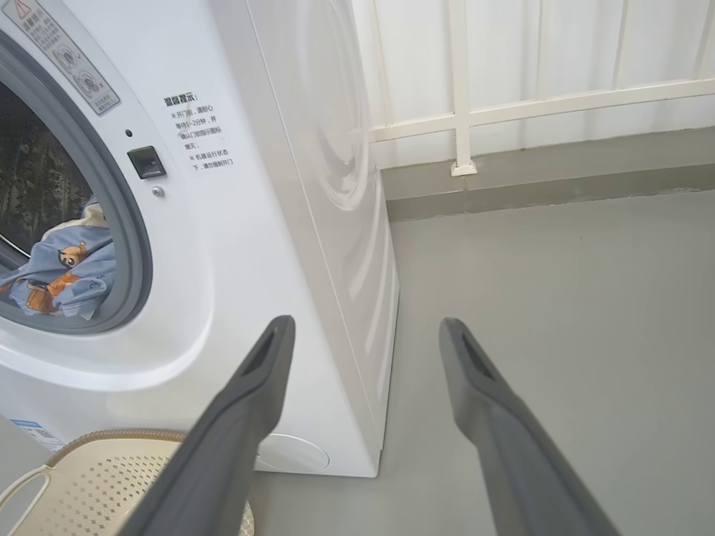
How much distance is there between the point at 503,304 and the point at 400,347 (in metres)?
0.209

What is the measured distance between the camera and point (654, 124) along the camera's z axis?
92.1 centimetres

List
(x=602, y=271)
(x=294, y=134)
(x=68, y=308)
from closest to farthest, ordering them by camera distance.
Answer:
(x=294, y=134) → (x=68, y=308) → (x=602, y=271)

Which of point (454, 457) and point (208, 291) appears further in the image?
point (454, 457)

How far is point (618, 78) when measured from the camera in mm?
821

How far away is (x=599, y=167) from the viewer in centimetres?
85.2

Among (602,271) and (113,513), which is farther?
(602,271)

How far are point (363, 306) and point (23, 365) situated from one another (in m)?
0.428

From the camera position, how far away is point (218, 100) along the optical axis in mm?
205

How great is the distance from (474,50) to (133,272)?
2.834 feet

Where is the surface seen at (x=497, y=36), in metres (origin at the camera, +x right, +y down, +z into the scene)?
(0.319, -0.531, 0.808)

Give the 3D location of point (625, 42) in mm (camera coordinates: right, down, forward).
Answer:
(601, -507, 778)

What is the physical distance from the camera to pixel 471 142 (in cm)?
100.5

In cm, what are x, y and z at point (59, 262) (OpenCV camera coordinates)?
(-32.8, -0.6, 38.8)

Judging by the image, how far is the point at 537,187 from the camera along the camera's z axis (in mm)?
857

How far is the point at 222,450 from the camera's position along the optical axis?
0.064m

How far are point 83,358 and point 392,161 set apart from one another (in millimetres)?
834

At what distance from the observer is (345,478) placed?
473 mm

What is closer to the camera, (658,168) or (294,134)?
(294,134)

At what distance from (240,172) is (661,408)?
0.566 metres

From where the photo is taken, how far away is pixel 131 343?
38.8 centimetres

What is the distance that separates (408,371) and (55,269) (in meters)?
0.489

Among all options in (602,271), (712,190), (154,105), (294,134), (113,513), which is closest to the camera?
(154,105)
